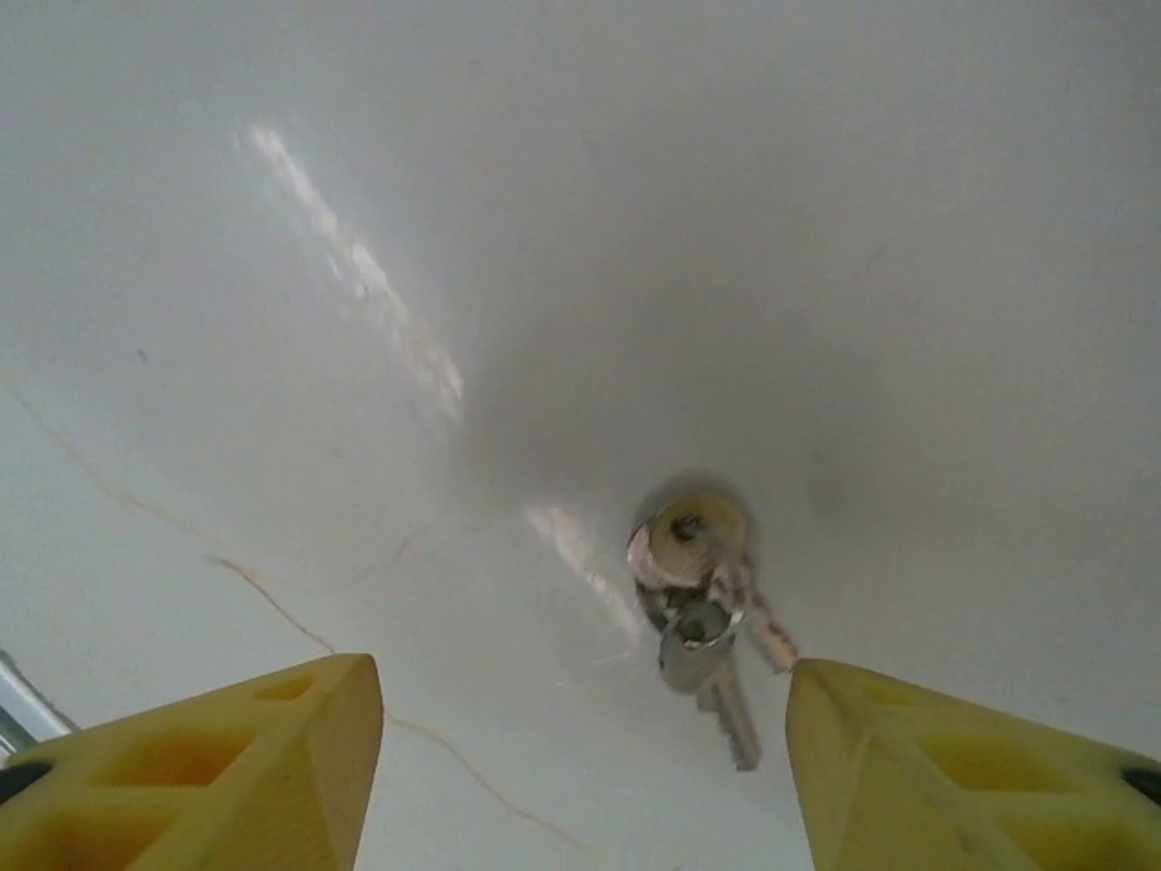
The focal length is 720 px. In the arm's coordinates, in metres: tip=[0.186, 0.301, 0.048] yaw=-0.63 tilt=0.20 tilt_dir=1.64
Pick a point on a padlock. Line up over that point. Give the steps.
Padlock: pixel (686, 539)
Spot straight below the gripper: (611, 565)
Offset right in the image ≈ 0.013 m
Offset up in the image ≈ 0.008 m
Image right, in the arm's axes = (cos(yaw), sin(yaw)) = (cos(-0.63), sin(-0.63)) = (0.808, -0.589)
Image up, in the arm's axes = (-sin(yaw), cos(yaw)) = (0.589, 0.808)
Move = offset right × image right + offset up × image up = 0.013 × (0.808, -0.589) + 0.008 × (0.589, 0.808) = (0.015, -0.001) m
Goal = tip + move = (0.186, 0.301) + (0.015, -0.001) = (0.201, 0.300) m
Distance to move = √(0.015² + (-0.001)²) = 0.015 m
Lined up before the move (within 0.02 m)? 0.015 < 0.02, so yes
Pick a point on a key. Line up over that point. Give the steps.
Key: pixel (730, 704)
Spot straight below the gripper: (611, 565)
Offset right in the image ≈ 0.022 m
Offset up in the image ≈ -0.027 m
Image right, in the arm's axes = (cos(yaw), sin(yaw)) = (cos(-0.63), sin(-0.63)) = (0.808, -0.589)
Image up, in the arm's axes = (-sin(yaw), cos(yaw)) = (0.589, 0.808)
Move = offset right × image right + offset up × image up = 0.022 × (0.808, -0.589) + (-0.027) × (0.589, 0.808) = (0.002, -0.035) m
Goal = tip + move = (0.186, 0.301) + (0.002, -0.035) = (0.188, 0.266) m
Distance to move = √(0.002² + (-0.035)²) = 0.035 m
Lined up before the move (within 0.02 m)? 0.035 ≥ 0.02, so no
